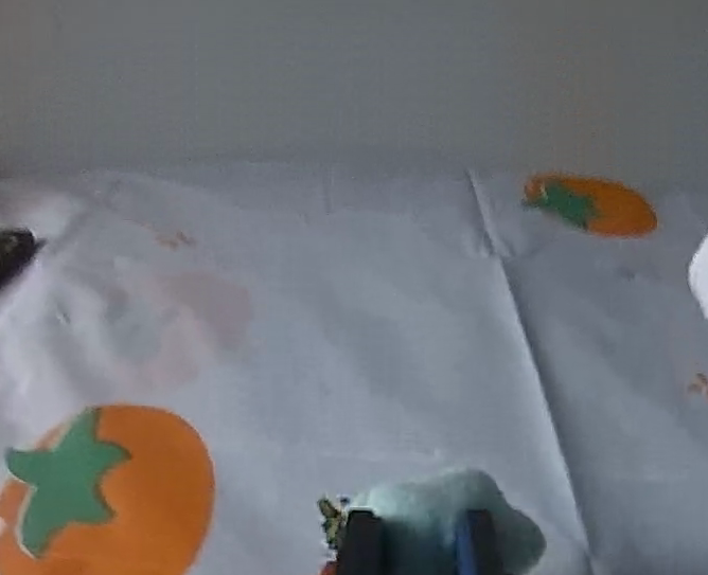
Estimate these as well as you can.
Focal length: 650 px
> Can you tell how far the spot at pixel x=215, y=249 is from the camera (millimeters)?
336
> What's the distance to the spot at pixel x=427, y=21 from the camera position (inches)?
15.7
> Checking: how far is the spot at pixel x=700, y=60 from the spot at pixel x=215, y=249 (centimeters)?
34.3
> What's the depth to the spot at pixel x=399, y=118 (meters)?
0.434
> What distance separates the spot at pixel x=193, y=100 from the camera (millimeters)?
439
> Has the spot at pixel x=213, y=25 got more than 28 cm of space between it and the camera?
Yes
